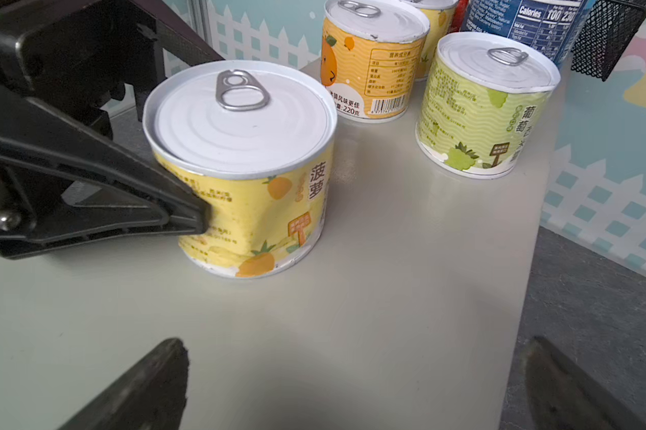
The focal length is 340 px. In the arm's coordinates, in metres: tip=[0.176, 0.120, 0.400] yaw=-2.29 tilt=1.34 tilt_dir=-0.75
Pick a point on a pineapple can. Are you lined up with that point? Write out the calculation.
Pineapple can: at (238, 123)
Spot straight below the gripper: (335, 417)
Gap right in the picture ≈ -0.047 m
Gap up in the picture ≈ 0.075 m
Picture right, in the arm's axes = (cos(yaw), sin(yaw)) = (cos(-2.29), sin(-2.29)) = (-0.659, -0.752)
Picture up, in the arm's axes = (-sin(yaw), cos(yaw)) = (0.752, -0.659)
Move = gap right × picture right + gap up × picture up = -0.047 × (-0.659, -0.752) + 0.075 × (0.752, -0.659) = (0.087, -0.014) m
Target = tip + move = (0.176, 0.120) + (0.087, -0.014) = (0.263, 0.106) m
Distance to move = √(0.087² + (-0.014)²) = 0.088 m
Lined up (within 0.02 m)? 0.088 ≥ 0.02, so no
